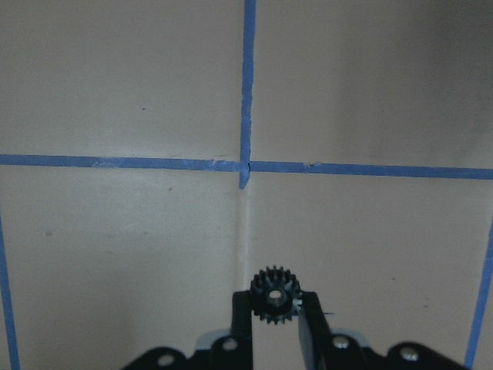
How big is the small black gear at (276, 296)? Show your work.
True size ≈ 2.2 cm
Edges: (276, 267), (276, 324)
Apparent size = 324 − 267 = 57 px
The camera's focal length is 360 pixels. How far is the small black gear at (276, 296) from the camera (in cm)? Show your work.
Distance = focal length × true size / apparent size = 360 × 2.2 / 57 = 13.9 cm
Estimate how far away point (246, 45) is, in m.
0.310
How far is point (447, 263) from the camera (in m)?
0.355
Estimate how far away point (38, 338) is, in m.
0.375
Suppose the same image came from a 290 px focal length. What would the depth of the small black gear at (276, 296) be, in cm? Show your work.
Distance = focal length × true size / apparent size = 290 × 2.2 / 57 = 11.2 cm
